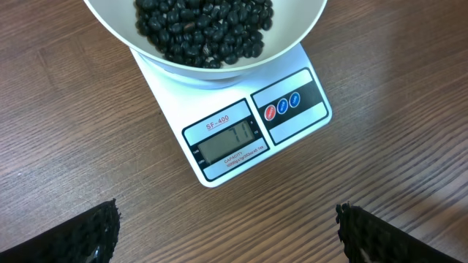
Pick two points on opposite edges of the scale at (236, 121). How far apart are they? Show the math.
True span ≈ 15.0 cm
Edge pixels: (168, 121), (304, 50)
Apparent span = √((304 - 168)² + (121 - 50)²) = 153 px
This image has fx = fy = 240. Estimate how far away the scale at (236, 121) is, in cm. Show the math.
Depth = focal length × true span / apparent span = 240 × 15.0 / 153 = 23.5 cm
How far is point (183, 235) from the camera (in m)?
0.23
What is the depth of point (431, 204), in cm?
27.2
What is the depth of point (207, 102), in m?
0.22
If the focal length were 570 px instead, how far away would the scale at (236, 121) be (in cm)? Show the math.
Depth = focal length × true span / apparent span = 570 × 15.0 / 153 = 55.9 cm
